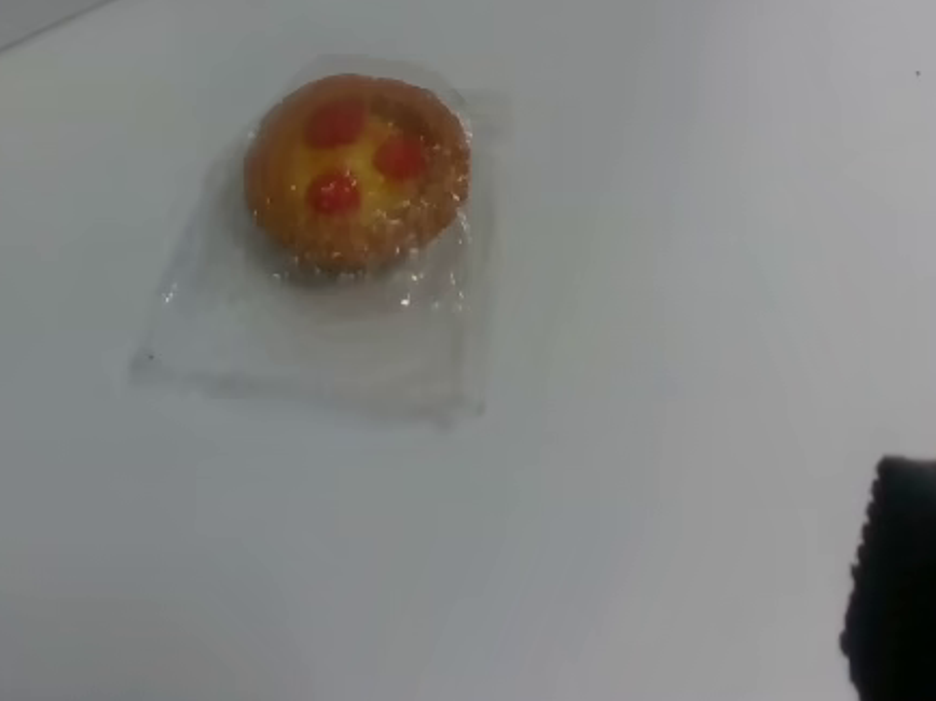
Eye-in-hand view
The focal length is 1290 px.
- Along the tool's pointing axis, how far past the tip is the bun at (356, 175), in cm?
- ~29.2 cm.
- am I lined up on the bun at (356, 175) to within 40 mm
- No.
